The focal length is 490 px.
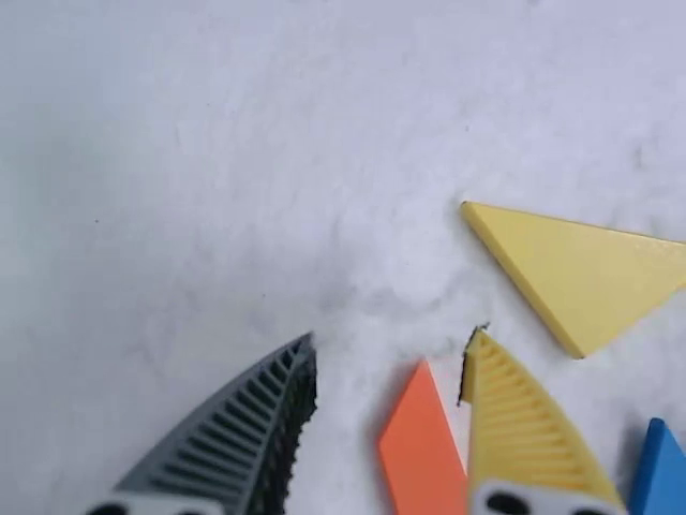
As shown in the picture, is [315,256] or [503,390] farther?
[315,256]

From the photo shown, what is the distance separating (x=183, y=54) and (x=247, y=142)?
0.131ft

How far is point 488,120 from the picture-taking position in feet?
0.568

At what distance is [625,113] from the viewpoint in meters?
0.175

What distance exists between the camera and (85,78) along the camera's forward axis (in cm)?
17.1

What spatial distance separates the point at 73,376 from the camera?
0.155m

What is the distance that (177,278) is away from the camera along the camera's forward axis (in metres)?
0.161

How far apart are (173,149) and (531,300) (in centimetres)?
13.0

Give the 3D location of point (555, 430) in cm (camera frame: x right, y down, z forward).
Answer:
(4.4, 3.5, 9.6)

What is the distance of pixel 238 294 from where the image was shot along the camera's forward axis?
0.526ft

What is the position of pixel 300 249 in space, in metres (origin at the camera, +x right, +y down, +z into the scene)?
(-0.011, -0.001, 0.163)

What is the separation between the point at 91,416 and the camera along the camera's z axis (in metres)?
0.153

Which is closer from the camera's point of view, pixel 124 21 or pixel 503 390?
pixel 503 390

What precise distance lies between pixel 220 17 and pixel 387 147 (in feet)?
0.252

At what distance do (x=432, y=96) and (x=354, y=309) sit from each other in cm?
8.1

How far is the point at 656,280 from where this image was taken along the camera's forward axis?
15.6 centimetres

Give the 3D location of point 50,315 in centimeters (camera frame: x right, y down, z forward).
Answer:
(-9.1, 2.1, 15.8)

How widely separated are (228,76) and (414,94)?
0.066 meters

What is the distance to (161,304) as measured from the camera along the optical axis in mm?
159

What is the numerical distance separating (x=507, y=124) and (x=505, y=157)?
0.012 m
